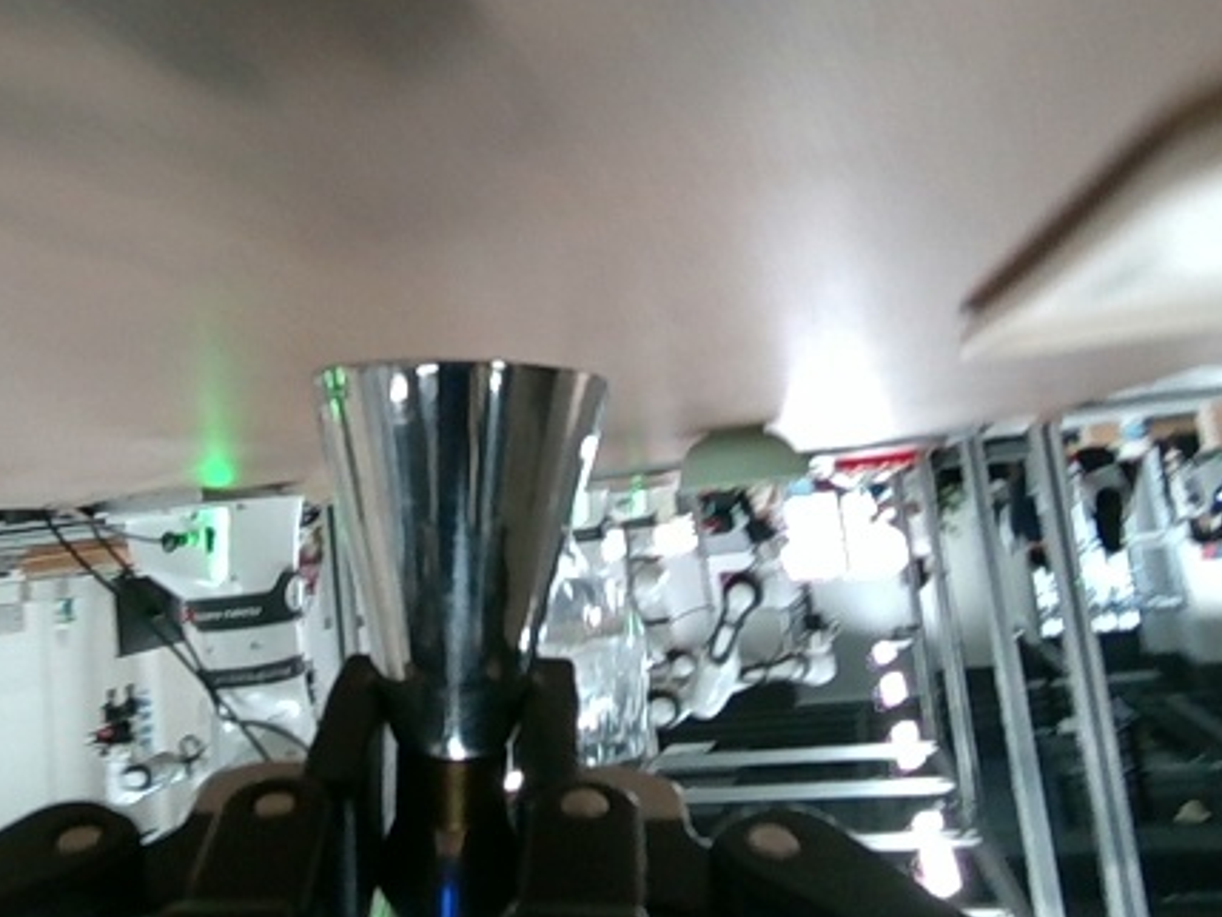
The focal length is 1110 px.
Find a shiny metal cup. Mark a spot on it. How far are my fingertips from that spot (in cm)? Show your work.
Where the fingertips would meet: at (455, 762), depth ~ 16.4 cm
Shiny metal cup: at (462, 459), depth ~ 13.4 cm
Forward = object depth - fingertip depth = 13.4 - 16.4 = -3.0 cm
Right of the fingertips ~ 0.3 cm
Down from the fingertips ~ -4.8 cm
Straight-line distance = sqrt(forward**2 + right**2 + down**2) = sqrt((-3.0)**2 + 0.3**2 + (-4.8)**2) = 5.7 cm
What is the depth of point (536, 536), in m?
0.140
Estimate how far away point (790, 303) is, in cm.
36.8
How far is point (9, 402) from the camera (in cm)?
38.7
